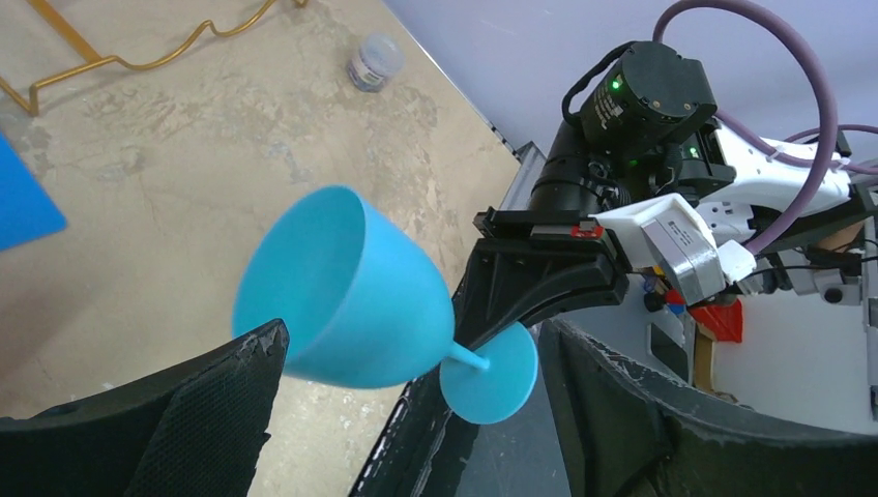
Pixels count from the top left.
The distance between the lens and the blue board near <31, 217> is 0.343 metres.
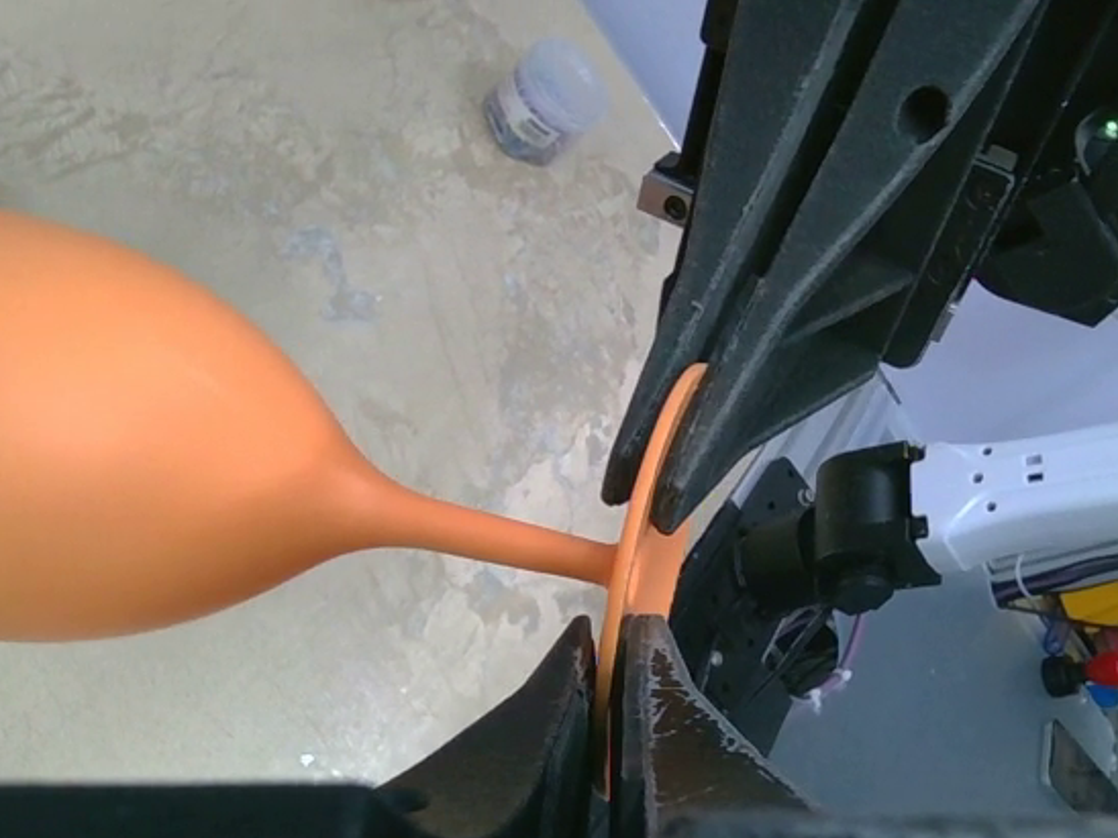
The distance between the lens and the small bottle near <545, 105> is 0.543 metres.
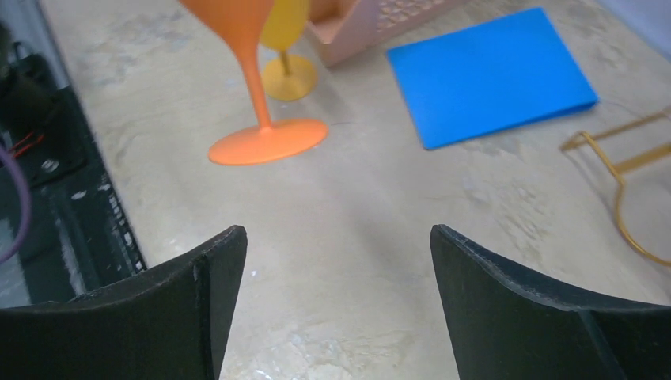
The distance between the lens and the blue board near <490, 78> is 0.440 metres.
